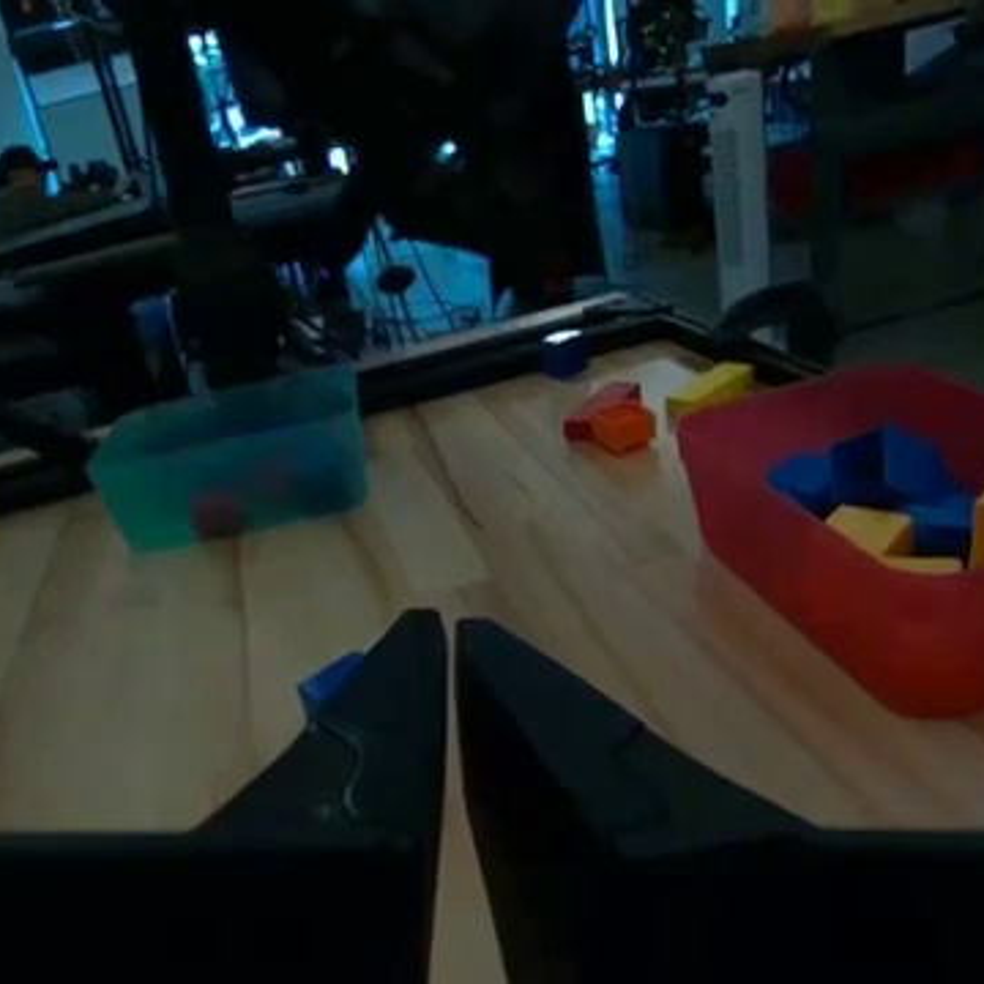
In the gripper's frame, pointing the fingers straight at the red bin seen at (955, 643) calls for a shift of 186 mm to the right and 95 mm down.
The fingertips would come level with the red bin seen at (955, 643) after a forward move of 166 mm.
